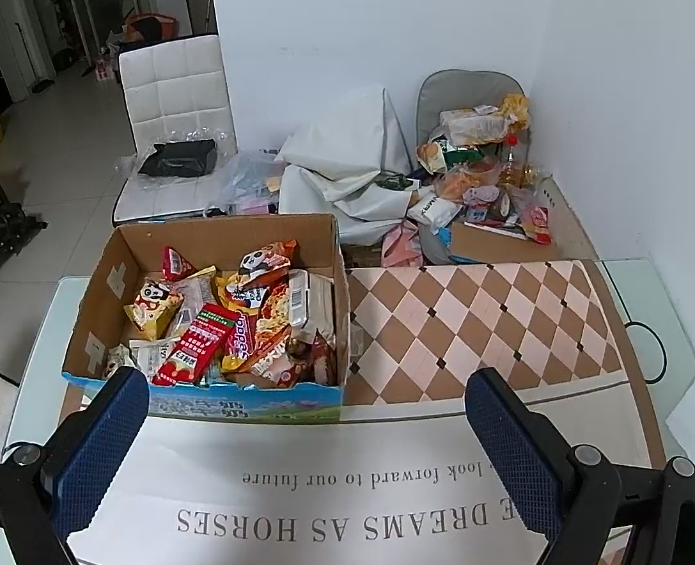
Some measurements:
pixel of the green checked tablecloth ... not visible
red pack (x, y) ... (197, 346)
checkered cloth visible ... yes
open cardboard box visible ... yes
